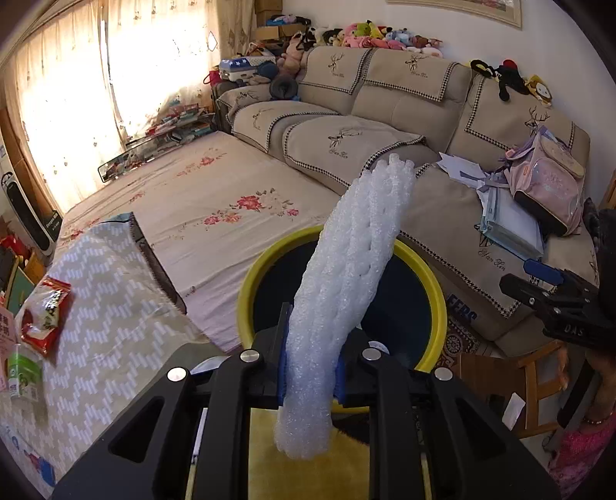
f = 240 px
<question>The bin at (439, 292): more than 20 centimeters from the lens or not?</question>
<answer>yes</answer>
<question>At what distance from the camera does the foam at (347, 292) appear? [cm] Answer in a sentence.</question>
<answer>The camera sees the foam at (347, 292) at a depth of 9.5 centimeters.</answer>
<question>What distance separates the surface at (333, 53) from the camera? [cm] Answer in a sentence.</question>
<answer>The camera sees the surface at (333, 53) at a depth of 132.9 centimeters.</answer>
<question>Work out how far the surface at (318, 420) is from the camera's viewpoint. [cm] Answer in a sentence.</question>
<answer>Seen from the camera, the surface at (318, 420) lies at a depth of 7.3 centimeters.</answer>
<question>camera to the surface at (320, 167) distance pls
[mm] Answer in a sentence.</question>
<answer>In this image, the depth of the surface at (320, 167) is roughly 1109 millimeters.</answer>
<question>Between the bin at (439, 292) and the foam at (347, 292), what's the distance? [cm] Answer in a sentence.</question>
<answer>Taking depth into account, the bin at (439, 292) and the foam at (347, 292) are 20.9 centimeters apart.</answer>
